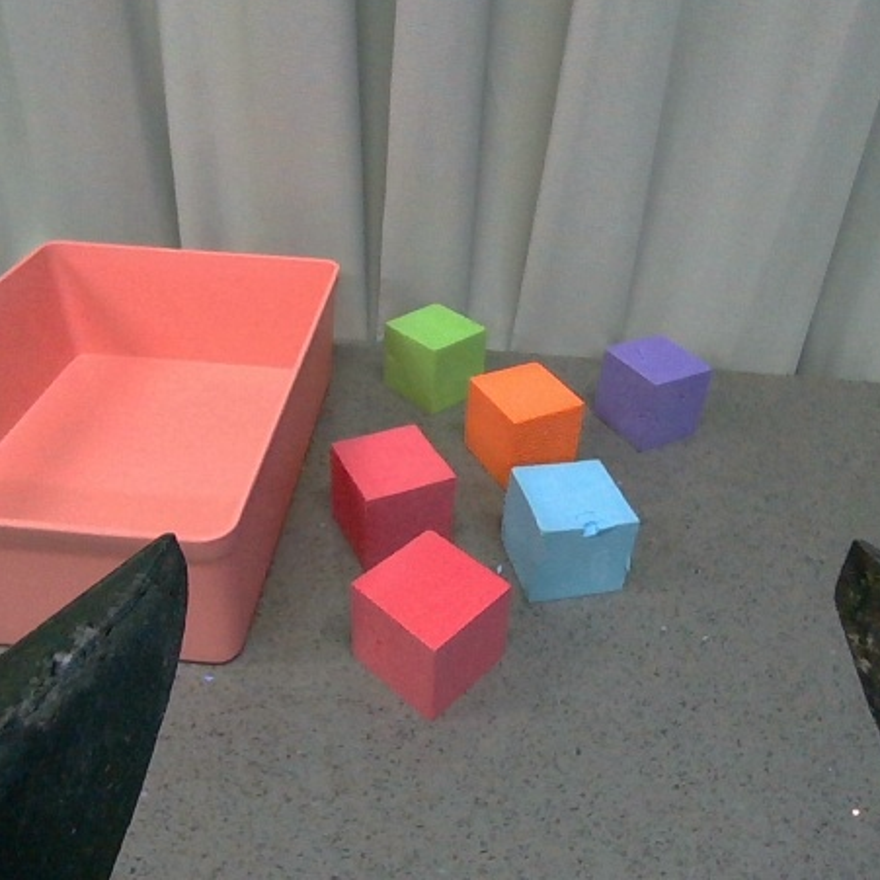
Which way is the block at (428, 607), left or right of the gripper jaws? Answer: Left.
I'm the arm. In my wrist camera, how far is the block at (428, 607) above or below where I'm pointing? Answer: 7.9 inches down.
